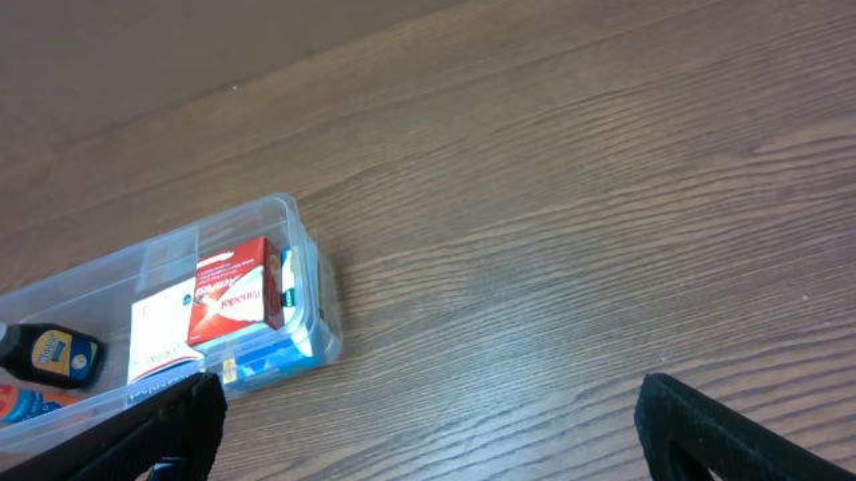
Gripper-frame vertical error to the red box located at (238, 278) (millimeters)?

down: 114 millimeters

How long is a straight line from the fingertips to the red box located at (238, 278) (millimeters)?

318 millimeters

